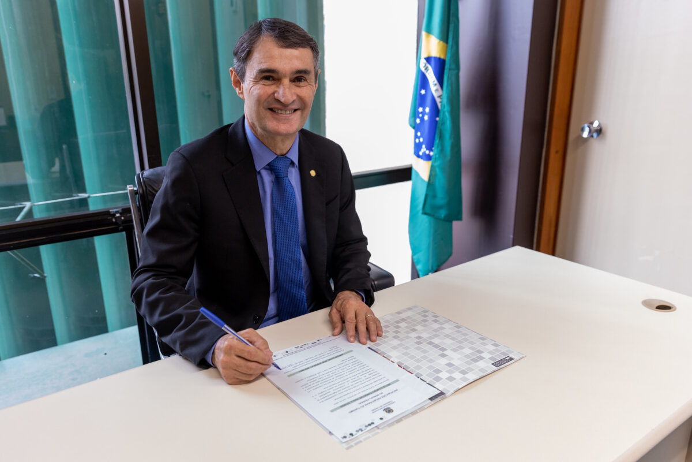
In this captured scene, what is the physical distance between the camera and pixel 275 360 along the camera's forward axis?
3.42 ft

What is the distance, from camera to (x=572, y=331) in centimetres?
117

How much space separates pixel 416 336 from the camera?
1.13 meters

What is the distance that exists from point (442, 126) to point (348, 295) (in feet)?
4.71

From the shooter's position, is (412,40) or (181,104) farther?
(412,40)

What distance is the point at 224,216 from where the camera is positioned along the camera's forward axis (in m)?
1.33

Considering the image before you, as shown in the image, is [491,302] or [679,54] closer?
[491,302]

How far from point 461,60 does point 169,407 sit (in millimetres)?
2308

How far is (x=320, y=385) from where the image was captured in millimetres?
947

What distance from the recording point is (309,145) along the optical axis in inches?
60.9

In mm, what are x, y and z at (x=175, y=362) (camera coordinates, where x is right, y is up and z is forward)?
(-360, -277, 1054)

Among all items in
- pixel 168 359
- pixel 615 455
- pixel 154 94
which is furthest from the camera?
pixel 154 94

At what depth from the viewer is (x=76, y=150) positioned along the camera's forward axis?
1.99m

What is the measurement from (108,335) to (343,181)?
145 centimetres

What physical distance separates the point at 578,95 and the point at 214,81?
5.74 feet

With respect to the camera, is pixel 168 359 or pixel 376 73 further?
pixel 376 73

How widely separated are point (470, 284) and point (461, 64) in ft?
5.27

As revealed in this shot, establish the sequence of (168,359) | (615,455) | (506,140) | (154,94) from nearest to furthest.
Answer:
(615,455) → (168,359) → (154,94) → (506,140)

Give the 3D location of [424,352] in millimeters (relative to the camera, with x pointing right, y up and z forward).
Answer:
(168, -260, 1067)

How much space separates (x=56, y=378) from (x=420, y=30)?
98.9 inches

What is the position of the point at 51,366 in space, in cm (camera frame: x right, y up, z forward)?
(-132, -61, 224)

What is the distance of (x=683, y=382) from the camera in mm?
966

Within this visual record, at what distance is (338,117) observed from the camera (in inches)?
105
